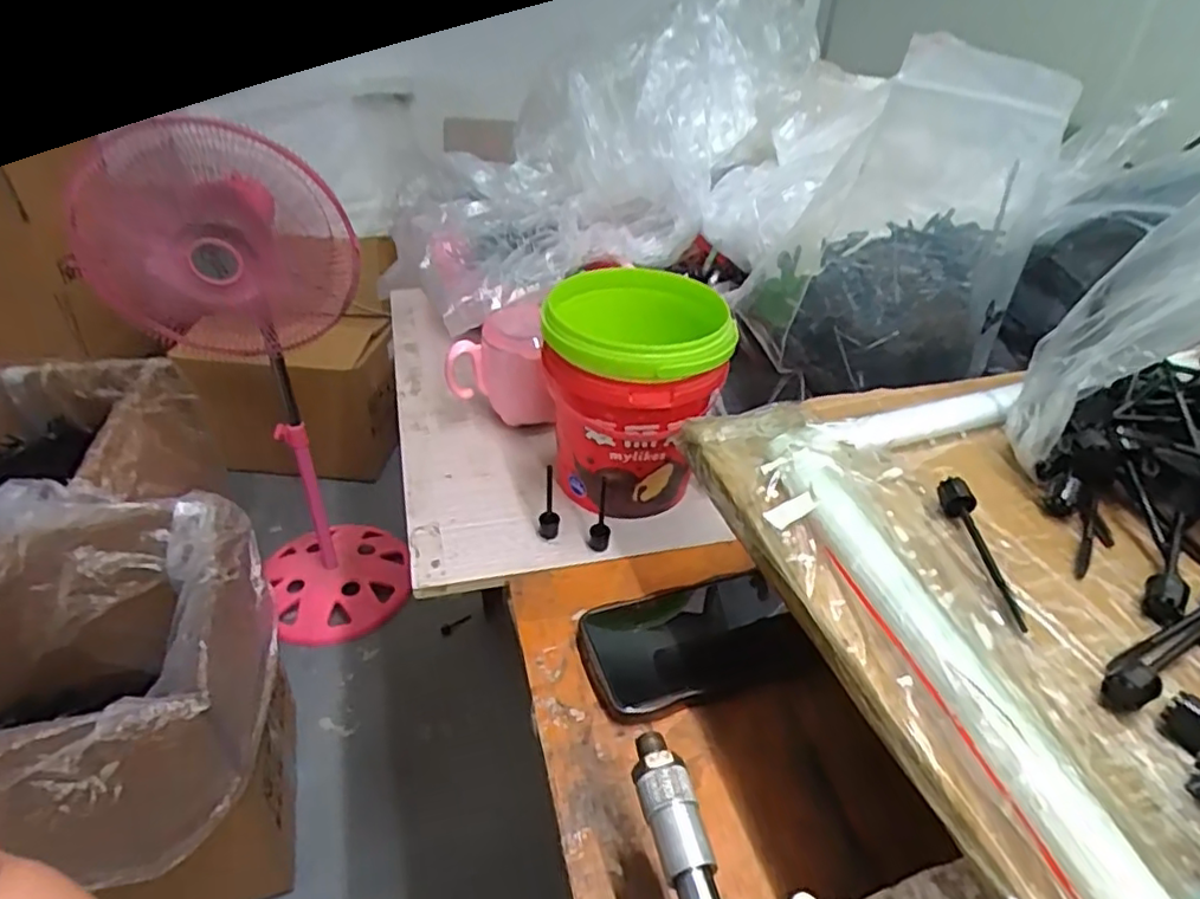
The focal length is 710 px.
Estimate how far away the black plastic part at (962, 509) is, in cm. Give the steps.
Opposite edges: (939, 482), (1027, 629)
Real size ~ 7.8 cm
Apparent size = sqrt((1027 - 939)**2 + (629 - 482)**2) = 171 px
Distance = focal length * real size / apparent size = 710 * 7.8 / 171 = 32.4 cm
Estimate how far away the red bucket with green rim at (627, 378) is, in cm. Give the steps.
Opposite edges: (635, 266), (635, 520)
Real size ~ 19.2 cm
Apparent size = 520 - 266 = 254 px
Distance = focal length * real size / apparent size = 710 * 19.2 / 254 = 53.7 cm
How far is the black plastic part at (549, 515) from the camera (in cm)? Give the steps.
Opposite edges: (551, 464), (545, 540)
Real size ~ 5.5 cm
Apparent size = sqrt((551 - 545)**2 + (540 - 464)**2) = 76 px
Distance = focal length * real size / apparent size = 710 * 5.5 / 76 = 51.4 cm
